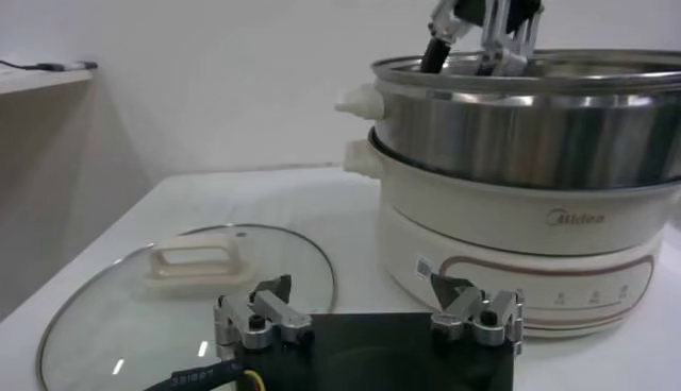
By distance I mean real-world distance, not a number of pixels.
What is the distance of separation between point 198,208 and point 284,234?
0.592 feet

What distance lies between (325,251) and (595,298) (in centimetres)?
28.2

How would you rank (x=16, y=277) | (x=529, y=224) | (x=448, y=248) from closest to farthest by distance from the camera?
(x=529, y=224), (x=448, y=248), (x=16, y=277)

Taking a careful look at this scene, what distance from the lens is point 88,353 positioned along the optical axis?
1.029 feet

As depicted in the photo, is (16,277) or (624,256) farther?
(16,277)

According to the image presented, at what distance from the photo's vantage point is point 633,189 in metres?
0.23

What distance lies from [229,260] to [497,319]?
0.912ft

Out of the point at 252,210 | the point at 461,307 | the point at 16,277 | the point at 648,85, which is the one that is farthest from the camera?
the point at 16,277

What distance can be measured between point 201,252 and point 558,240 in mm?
336

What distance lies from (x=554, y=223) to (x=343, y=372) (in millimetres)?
194

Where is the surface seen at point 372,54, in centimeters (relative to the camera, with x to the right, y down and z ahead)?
(5.3, -26.1, 63.2)

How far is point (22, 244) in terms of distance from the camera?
764 millimetres

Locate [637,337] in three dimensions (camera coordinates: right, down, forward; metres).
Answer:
(0.259, 0.122, 0.305)

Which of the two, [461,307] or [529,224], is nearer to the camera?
[461,307]

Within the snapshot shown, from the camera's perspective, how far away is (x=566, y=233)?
0.817ft

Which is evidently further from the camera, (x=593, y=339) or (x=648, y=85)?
(x=593, y=339)

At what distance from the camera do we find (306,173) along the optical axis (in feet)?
2.25

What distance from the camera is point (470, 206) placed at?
0.27 meters

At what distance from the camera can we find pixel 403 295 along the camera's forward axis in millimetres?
367

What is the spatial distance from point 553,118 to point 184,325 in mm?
358

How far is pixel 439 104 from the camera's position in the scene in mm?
251

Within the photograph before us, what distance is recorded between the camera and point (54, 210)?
73.3 cm

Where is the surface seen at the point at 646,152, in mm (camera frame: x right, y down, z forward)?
(195, -30, 223)
